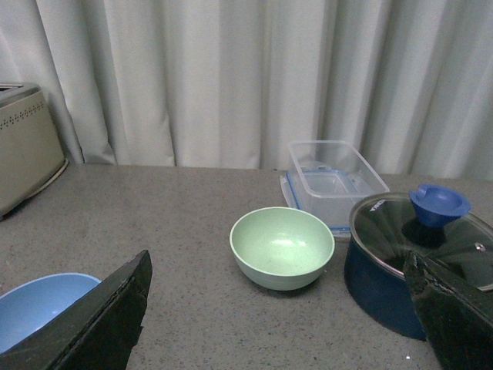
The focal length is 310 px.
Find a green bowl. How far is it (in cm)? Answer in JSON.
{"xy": [282, 247], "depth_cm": 44.9}
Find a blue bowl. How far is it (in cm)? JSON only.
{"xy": [38, 304], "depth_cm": 34.1}
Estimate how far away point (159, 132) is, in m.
0.640
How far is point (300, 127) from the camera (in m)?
0.646
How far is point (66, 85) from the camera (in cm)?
57.5
